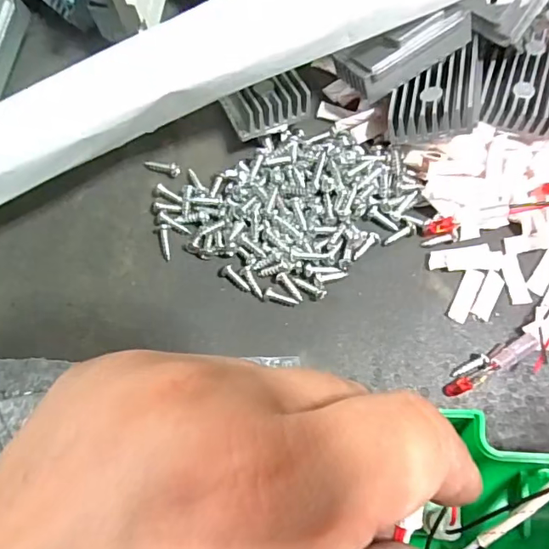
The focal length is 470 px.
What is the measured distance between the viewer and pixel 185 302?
188 millimetres

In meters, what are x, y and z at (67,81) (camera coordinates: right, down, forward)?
(-0.070, -0.063, 0.173)

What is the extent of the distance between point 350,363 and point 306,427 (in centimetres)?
10.2

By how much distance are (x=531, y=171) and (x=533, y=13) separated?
55 mm

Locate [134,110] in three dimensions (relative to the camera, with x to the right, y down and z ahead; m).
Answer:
(-0.044, -0.049, 0.159)

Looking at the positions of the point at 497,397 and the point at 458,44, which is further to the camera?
the point at 458,44

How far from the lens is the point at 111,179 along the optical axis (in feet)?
0.673

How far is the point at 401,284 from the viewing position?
191 millimetres

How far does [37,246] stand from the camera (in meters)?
0.193

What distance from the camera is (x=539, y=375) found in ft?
0.592

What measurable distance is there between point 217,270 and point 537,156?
138mm

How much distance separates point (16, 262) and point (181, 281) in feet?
0.218

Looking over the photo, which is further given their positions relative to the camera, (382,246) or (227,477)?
(382,246)

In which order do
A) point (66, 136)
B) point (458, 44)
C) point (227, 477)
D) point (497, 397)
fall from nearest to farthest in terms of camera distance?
point (227, 477) < point (66, 136) < point (497, 397) < point (458, 44)

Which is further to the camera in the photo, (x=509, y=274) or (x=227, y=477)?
(x=509, y=274)

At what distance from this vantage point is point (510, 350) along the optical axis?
0.176 m

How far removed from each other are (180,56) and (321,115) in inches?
2.66

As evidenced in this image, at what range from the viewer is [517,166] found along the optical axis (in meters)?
0.201

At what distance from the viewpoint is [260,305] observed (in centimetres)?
18.5

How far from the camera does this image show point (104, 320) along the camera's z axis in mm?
184

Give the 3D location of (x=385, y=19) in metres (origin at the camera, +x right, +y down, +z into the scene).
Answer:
(0.038, -0.084, 0.178)

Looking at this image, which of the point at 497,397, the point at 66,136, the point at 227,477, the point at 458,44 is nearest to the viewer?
the point at 227,477

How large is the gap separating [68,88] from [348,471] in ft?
0.510
